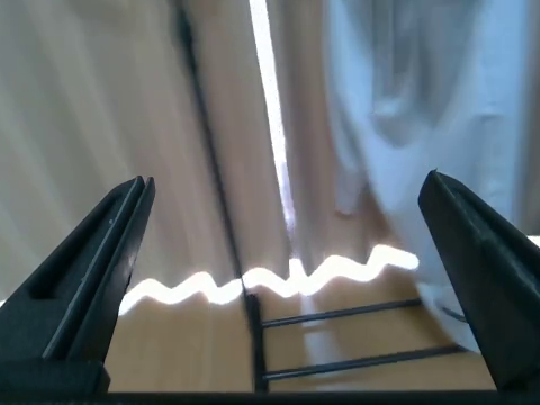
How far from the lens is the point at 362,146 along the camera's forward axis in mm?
708

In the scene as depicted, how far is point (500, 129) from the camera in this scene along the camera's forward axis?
48.5 centimetres

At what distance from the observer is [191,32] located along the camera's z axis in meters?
0.77

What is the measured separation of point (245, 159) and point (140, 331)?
1.982ft

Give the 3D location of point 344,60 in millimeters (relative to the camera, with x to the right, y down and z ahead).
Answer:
(144, -276, 713)

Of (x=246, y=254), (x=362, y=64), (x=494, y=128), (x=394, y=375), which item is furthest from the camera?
(x=246, y=254)

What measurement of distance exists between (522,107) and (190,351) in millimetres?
927

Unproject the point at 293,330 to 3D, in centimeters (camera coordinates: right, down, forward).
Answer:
(6.3, 35.6, 102.8)

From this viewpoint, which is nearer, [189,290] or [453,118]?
[453,118]

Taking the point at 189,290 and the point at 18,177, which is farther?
the point at 189,290

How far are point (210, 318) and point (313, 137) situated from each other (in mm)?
605

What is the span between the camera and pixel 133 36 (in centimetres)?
78.9

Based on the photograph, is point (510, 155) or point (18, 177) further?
point (18, 177)

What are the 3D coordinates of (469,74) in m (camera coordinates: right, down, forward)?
(0.259, -0.166, 0.483)

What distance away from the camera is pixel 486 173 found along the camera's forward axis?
52.4cm

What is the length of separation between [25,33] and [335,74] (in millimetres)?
660

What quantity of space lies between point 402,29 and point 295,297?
79.9cm

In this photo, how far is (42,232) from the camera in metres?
1.04

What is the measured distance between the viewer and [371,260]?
118.6cm

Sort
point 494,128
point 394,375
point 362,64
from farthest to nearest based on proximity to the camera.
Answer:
point 394,375 → point 362,64 → point 494,128

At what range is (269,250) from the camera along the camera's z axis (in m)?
1.13

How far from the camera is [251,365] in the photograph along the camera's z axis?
956 millimetres

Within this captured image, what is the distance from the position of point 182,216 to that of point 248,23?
0.55 metres
